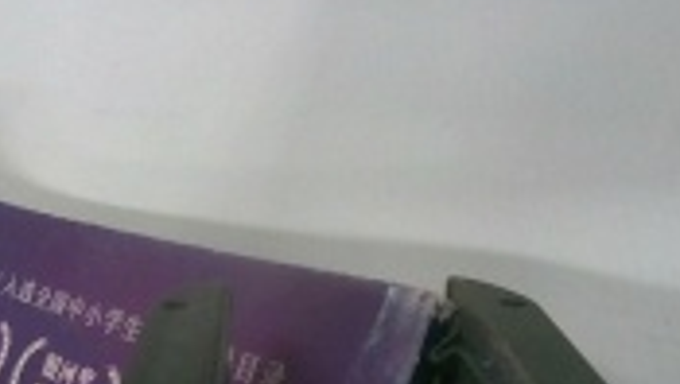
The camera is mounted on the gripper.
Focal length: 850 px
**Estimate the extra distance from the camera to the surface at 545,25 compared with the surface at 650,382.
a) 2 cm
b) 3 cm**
b)

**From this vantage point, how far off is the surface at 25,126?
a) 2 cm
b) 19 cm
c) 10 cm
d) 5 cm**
b)

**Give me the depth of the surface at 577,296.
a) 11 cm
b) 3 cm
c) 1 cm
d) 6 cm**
a)

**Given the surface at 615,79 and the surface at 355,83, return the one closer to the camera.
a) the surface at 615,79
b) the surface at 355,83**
a)

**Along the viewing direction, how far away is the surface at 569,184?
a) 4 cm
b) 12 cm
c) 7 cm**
b)

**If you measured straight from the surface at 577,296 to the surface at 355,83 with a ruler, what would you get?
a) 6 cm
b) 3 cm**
a)

